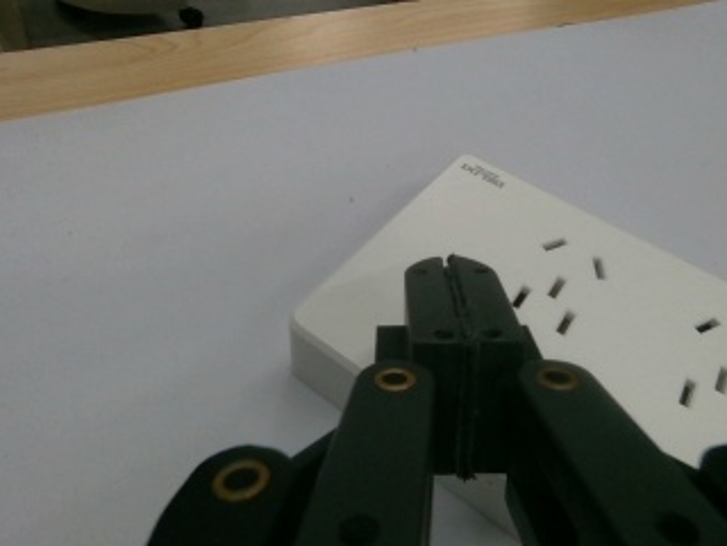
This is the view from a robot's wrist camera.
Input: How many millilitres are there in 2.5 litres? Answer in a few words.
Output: 2500 millilitres
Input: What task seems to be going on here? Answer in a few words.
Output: Moving a gripper over a power socket
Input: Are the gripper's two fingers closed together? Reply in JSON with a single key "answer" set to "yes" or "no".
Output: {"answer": "yes"}
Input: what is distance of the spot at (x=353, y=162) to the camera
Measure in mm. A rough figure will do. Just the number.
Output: 193
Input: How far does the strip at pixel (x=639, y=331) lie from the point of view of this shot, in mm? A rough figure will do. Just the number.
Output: 119
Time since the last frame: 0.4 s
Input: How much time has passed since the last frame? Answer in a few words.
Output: 0.4 s
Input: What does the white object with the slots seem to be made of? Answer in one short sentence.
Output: It seems to be made of plastic.
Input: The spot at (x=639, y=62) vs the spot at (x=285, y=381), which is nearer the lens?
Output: spot at (x=285, y=381)
